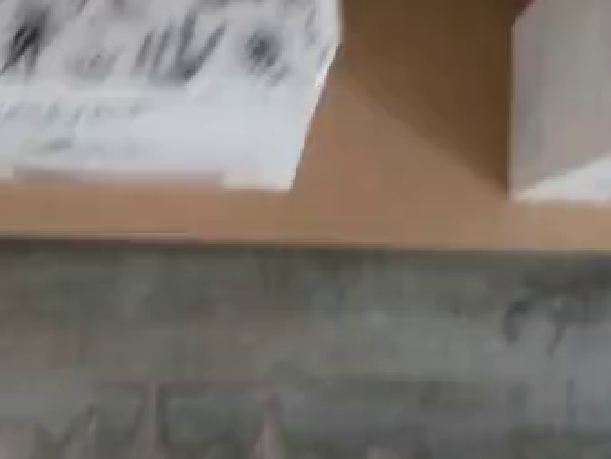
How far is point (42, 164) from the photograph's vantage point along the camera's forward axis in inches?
12.97

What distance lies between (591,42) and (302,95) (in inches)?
4.22

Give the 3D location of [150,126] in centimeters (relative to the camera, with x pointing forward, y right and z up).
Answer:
(26.4, -3.8, 2.5)

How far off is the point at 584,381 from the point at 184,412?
0.562 ft

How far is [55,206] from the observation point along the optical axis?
0.400 meters

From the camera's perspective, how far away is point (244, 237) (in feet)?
1.335

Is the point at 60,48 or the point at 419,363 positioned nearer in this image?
the point at 60,48

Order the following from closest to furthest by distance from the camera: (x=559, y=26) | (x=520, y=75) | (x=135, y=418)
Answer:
(x=559, y=26)
(x=520, y=75)
(x=135, y=418)

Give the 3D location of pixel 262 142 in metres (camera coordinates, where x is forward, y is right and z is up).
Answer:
(0.292, -0.011, 0.023)

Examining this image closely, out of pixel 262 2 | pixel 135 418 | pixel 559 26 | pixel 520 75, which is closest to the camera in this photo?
pixel 262 2

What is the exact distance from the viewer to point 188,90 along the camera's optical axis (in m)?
0.225

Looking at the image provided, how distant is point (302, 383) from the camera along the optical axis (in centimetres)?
46.9

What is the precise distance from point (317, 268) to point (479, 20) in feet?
0.418

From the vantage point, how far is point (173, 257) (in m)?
0.473

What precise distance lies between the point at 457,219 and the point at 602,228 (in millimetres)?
53

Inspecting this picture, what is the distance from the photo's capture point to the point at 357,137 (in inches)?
16.11

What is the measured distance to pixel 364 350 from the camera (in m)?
0.472

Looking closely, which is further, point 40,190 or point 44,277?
point 44,277

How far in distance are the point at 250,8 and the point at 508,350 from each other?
287 millimetres

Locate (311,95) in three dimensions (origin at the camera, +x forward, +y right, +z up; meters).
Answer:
(0.237, 0.001, 0.029)

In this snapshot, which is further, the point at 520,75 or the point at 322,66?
the point at 520,75

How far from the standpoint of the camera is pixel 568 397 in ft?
1.552

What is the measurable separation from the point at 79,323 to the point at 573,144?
238 mm
